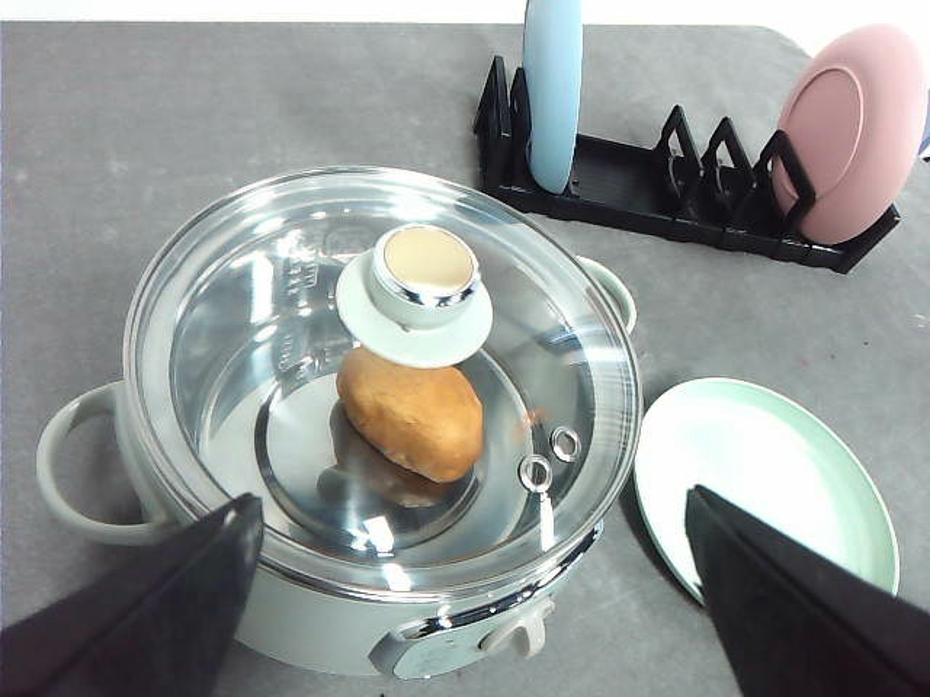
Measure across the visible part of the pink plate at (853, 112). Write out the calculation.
Physical span ≈ 17.1 cm
Edge pixels: (838, 38), (877, 218)
Apparent span = √((877 - 838)² + (218 - 38)²) = 184 px
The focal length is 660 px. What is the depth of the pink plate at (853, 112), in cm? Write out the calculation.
Distance from the camera = focal length × physical span / apparent span = 660 × 17.1 / 184 = 61.3 cm
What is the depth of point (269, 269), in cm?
36.5
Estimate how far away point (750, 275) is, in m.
0.665
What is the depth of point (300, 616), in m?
0.269
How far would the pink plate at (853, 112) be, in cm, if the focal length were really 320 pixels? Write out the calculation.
Distance from the camera = focal length × physical span / apparent span = 320 × 17.1 / 184 = 29.7 cm
